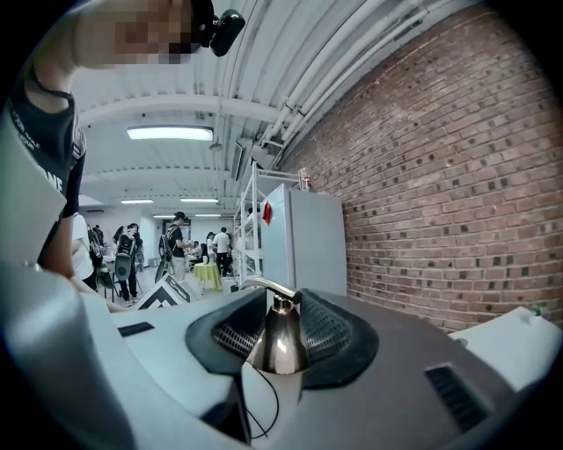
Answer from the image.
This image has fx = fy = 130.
Q: Range to the point at 274,141?
[1] 3.43 m
[2] 6.63 m
[3] 12.81 m
[4] 1.78 m
A: 4
Q: Less than 3 m between the lens and the point at 240,129?
[1] Yes
[2] No
A: 1
Q: Let me know whether the point at 253,188 is farther from the camera than 0.6 m.
[1] No
[2] Yes
A: 2
Q: In terms of distance to the camera, which is greater: the point at 238,188 or the point at 235,174?
[1] the point at 235,174
[2] the point at 238,188
A: 2
Q: How far does the point at 339,293 lie from the point of view of this shot?
[1] 3.26 m
[2] 0.94 m
[3] 2.16 m
[4] 1.42 m
A: 2
Q: What is the Euclidean distance between the point at 235,174 and the point at 339,293?
[1] 2.85 m
[2] 1.31 m
A: 1
Q: how far between the point at 240,129 and the point at 274,141
[1] 1.08 m
[2] 0.65 m
[3] 0.39 m
[4] 0.24 m
A: 2
Q: Taking 8 m as the threshold, is the point at 189,188 beyond it from the camera?
[1] Yes
[2] No
A: 2
